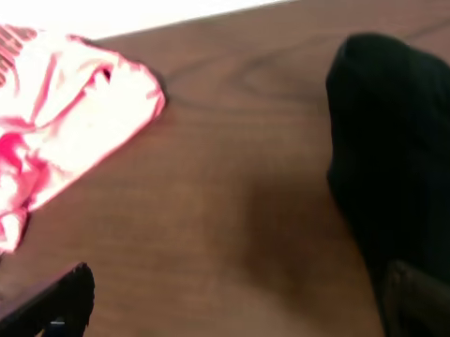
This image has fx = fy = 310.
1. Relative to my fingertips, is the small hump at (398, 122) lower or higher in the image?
The small hump at (398, 122) is higher in the image.
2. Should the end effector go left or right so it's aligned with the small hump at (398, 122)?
Right, as far as I can tell.
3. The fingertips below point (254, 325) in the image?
No.
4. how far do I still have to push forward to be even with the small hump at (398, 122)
Something like 145 mm.
